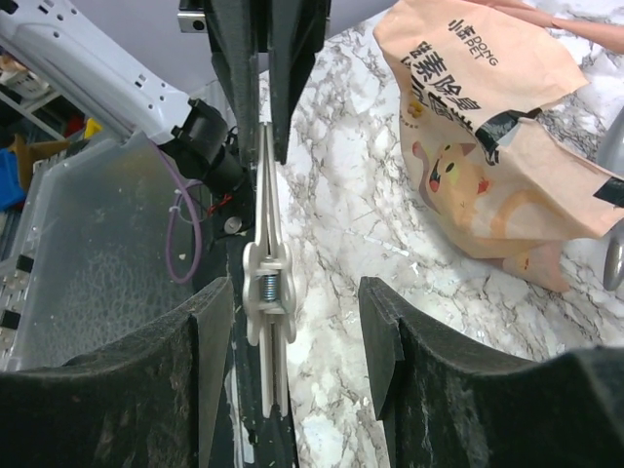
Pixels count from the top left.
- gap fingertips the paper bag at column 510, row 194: 22.2 cm
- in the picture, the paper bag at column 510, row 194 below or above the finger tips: above
